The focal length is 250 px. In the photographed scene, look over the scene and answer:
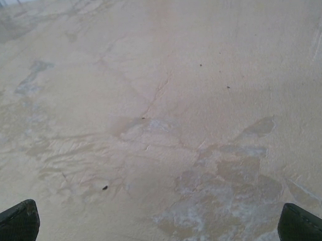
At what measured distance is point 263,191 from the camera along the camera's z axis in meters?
0.15

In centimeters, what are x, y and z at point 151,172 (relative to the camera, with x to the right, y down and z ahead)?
(-0.6, 3.7, 17.5)

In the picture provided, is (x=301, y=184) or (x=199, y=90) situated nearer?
(x=301, y=184)

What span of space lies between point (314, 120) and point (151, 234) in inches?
5.60

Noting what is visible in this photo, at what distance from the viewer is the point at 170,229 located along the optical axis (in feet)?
0.48

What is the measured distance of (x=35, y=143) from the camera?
209 mm

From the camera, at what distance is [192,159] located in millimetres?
177

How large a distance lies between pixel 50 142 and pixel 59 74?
95 mm

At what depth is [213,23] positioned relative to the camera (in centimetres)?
29.0

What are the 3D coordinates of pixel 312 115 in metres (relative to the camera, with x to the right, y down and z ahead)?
(0.113, -0.004, 0.187)

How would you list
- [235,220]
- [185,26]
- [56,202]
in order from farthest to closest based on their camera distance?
[185,26] > [56,202] > [235,220]

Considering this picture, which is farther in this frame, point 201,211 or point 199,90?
point 199,90

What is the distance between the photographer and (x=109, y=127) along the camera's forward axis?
209mm

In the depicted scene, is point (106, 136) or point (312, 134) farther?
point (106, 136)

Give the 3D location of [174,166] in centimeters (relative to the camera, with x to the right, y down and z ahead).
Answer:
(1.0, 3.3, 17.6)

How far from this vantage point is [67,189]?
176 mm

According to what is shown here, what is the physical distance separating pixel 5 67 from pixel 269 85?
0.29 metres

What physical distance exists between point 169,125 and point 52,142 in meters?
0.10

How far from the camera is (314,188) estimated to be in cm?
15.1

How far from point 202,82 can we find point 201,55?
0.130ft

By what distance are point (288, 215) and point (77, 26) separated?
13.21 inches

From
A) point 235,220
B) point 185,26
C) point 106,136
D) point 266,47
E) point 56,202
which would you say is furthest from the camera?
point 185,26

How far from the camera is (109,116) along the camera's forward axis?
0.712ft
